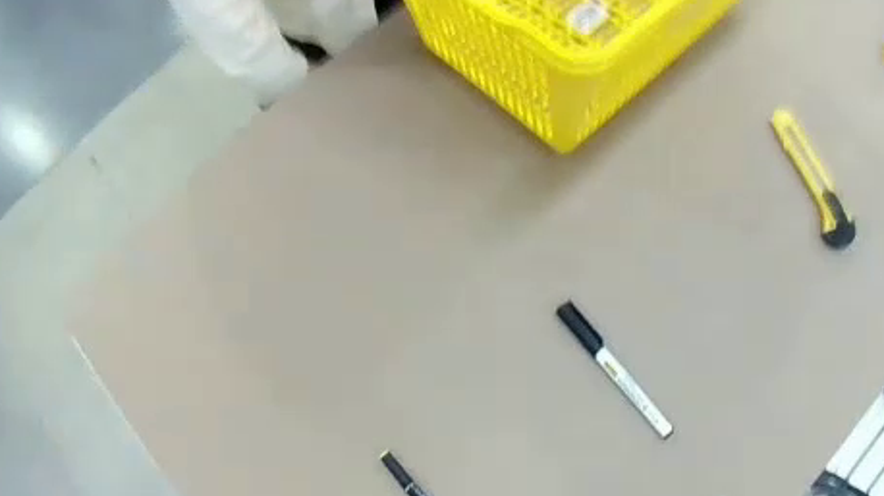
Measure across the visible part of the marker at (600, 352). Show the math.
Physical span ~ 13.6 cm
Endpoints: (563, 306), (668, 435)
Apparent span = sqrt((668 - 563)**2 + (435 - 306)**2) = 166 px
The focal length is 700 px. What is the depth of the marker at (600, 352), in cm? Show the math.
Depth = focal length * physical span / apparent span = 700 * 13.6 / 166 = 57.3 cm
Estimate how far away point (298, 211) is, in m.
0.610
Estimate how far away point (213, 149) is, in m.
1.645
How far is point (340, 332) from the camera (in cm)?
57.8
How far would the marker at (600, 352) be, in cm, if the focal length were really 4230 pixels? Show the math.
Depth = focal length * physical span / apparent span = 4230 * 13.6 / 166 = 346.6 cm
